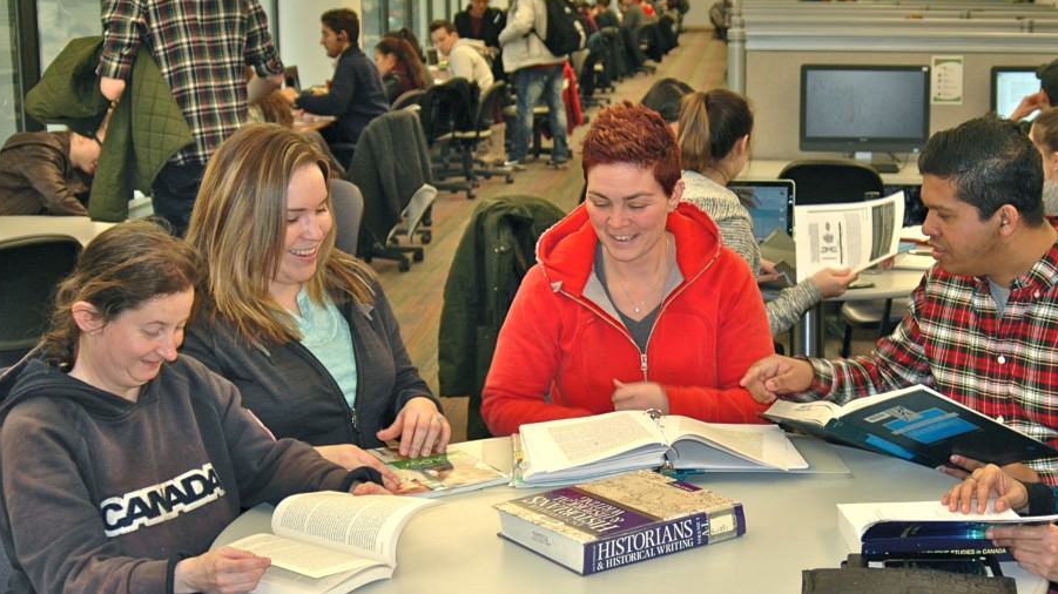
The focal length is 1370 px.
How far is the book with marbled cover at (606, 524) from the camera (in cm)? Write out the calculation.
Edge pixels: (516, 544), (726, 497)
Real span ≈ 26.6 cm
Apparent span = sqrt((726 - 516)^2 + (544 - 497)^2) = 215 px
Distance = focal length * real span / apparent span = 1370 * 26.6 / 215 = 169.5 cm
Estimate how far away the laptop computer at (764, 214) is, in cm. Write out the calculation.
Edge pixels: (728, 187), (794, 187)
Real span ≈ 19.8 cm
Apparent span = 794 - 728 = 66 px
Distance = focal length * real span / apparent span = 1370 * 19.8 / 66 = 411.0 cm
